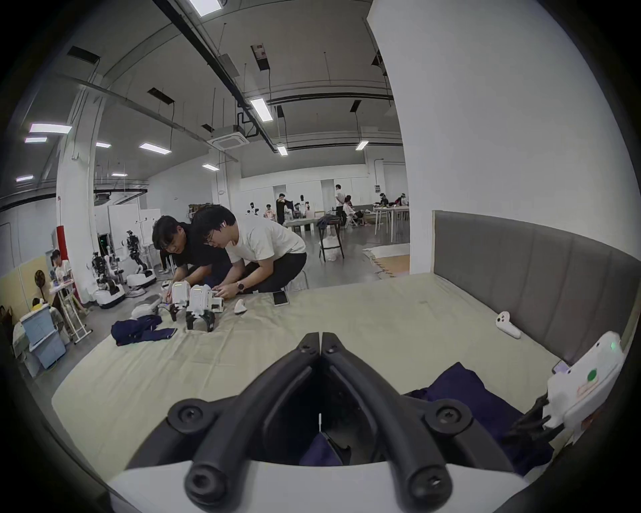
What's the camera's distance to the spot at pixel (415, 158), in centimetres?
117.9 centimetres
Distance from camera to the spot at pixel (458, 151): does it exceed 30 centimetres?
yes
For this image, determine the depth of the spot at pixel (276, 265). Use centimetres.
121.0 centimetres
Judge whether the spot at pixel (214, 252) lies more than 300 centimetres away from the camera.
no
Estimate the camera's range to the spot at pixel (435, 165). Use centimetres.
96.3 centimetres
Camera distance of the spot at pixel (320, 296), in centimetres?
96.0 centimetres
